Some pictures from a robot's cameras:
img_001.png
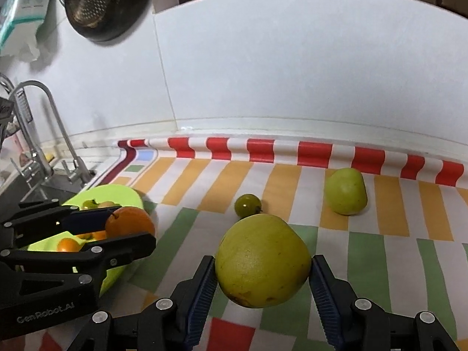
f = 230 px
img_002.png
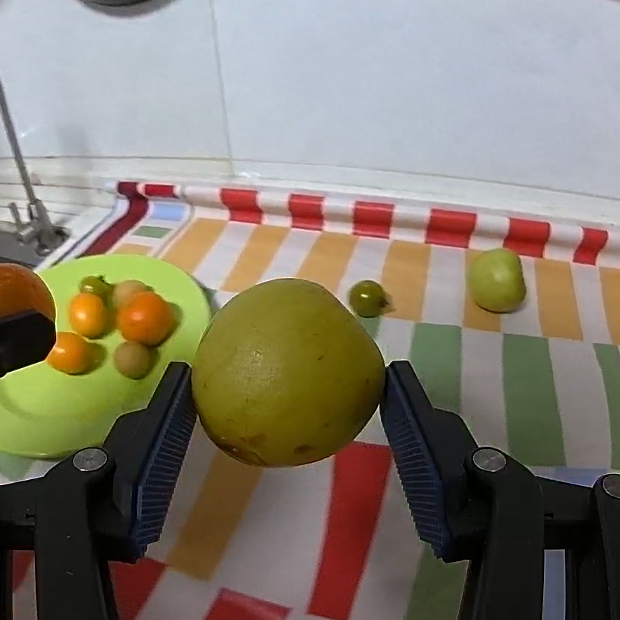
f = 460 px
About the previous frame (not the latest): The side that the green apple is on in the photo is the right.
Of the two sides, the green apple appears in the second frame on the right.
